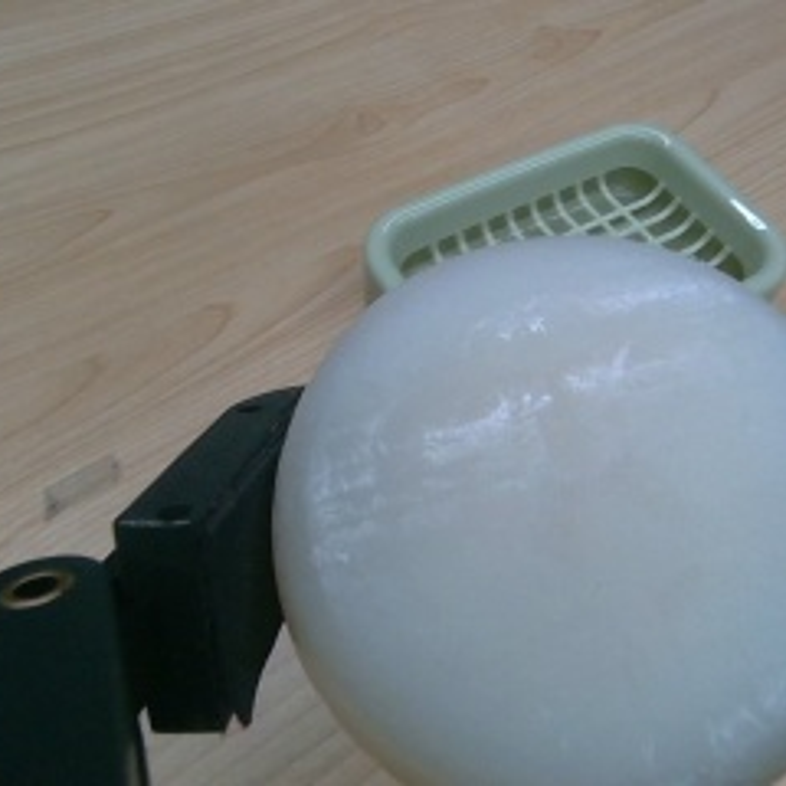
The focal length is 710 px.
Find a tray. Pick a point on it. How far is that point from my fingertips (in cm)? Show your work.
Where the fingertips would meet: pixel (552, 434), depth ≈ 11.2 cm
Tray: pixel (581, 204), depth ≈ 24.8 cm
Forward = object depth − fingertip depth = 24.8 − 11.2 = 13.6 cm
Right of the fingertips ≈ 2.3 cm
Down from the fingertips ≈ -7.2 cm
Total distance = √(forward² + right² + down²) = √(13.6² + 2.3² + (-7.2)²) = 15.6 cm
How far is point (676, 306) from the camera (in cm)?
7.7
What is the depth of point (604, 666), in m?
0.06
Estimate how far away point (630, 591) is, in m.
0.07
